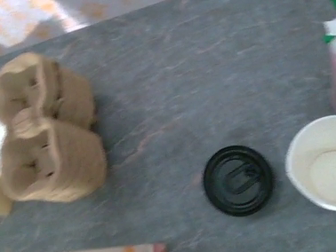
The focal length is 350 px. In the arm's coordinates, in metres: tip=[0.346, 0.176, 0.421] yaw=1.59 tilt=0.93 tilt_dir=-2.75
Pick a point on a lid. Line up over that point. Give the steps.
Lid: at (237, 179)
Spot straight below the gripper: (307, 246)
Gap right in the image ~ -0.072 m
Gap up in the image ~ 0.083 m
Image right, in the arm's axes = (cos(yaw), sin(yaw)) = (cos(1.59), sin(1.59)) = (-0.019, 1.000)
Image up, in the arm's axes = (-sin(yaw), cos(yaw)) = (-1.000, -0.019)
Move = gap right * image right + gap up * image up = -0.072 * (-0.019, 1.000) + 0.083 * (-1.000, -0.019) = (-0.082, -0.074) m
Goal = tip + move = (0.346, 0.176) + (-0.082, -0.074) = (0.264, 0.102) m
Length of the move = sqrt((-0.082)**2 + (-0.074)**2) = 0.110 m
Already lined up (within 0.02 m)? 0.110 >= 0.02, so no
